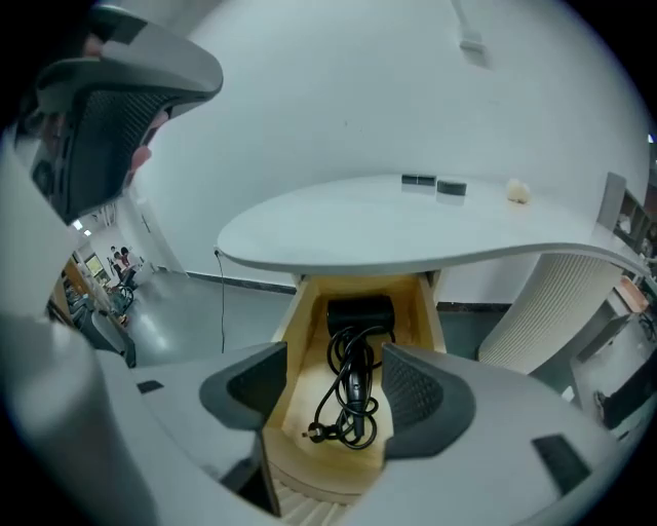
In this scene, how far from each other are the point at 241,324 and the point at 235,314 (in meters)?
0.14

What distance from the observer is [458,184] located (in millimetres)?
194

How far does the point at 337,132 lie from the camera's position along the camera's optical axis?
19.85 inches

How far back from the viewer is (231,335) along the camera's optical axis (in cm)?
100.5

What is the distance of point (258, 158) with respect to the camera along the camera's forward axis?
65.0 centimetres

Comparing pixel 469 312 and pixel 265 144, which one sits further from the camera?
pixel 469 312

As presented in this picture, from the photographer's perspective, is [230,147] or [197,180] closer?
[230,147]

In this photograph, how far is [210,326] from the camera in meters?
1.09

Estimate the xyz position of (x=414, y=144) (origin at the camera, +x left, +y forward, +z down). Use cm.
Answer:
(-31.2, 45.0, -45.8)

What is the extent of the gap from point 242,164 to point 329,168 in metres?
0.50

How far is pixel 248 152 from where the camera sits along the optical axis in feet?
2.10

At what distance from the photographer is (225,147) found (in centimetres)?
64.5

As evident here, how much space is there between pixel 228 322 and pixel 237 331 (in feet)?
0.52

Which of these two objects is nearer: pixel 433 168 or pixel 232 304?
pixel 433 168

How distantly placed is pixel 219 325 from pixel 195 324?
13.00 inches

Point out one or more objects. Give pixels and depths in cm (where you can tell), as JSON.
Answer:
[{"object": "open wooden drawer", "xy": [321, 463]}, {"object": "ribbed white column", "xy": [544, 309]}, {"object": "plug", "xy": [313, 430]}, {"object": "hair dryer", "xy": [360, 311]}, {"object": "small black bar", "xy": [417, 182], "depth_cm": 28.8}]

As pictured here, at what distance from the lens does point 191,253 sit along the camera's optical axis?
1.34 metres

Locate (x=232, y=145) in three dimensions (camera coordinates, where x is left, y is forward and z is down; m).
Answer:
(0.537, 0.632, -0.661)
